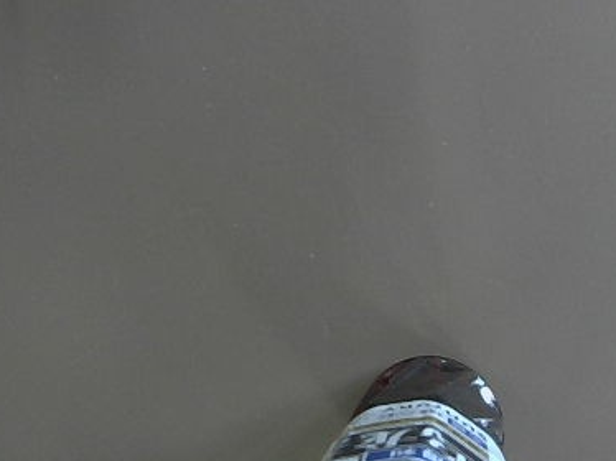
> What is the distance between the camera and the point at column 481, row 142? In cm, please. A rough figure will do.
approximately 35 centimetres
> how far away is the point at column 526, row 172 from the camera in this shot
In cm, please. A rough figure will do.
approximately 34 centimetres
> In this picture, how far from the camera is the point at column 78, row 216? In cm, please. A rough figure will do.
approximately 39 centimetres
